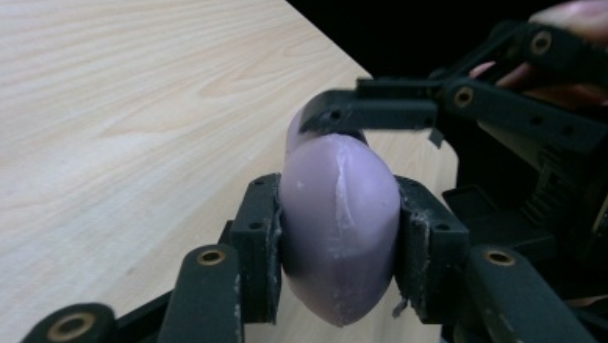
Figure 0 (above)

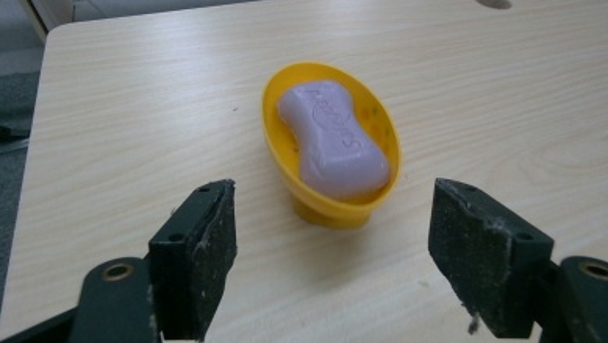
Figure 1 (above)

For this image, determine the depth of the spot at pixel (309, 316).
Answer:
Its depth is about 181 millimetres.
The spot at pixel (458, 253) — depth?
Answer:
Around 87 millimetres.
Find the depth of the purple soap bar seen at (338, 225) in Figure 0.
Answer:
About 77 millimetres from the camera.
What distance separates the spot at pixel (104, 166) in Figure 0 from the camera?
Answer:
About 188 millimetres.
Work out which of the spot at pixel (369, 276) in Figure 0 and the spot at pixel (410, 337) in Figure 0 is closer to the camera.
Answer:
That's the spot at pixel (369, 276) in Figure 0.
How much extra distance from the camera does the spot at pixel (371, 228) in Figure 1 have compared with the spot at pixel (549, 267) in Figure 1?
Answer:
The spot at pixel (371, 228) in Figure 1 sits 153 millimetres further back.
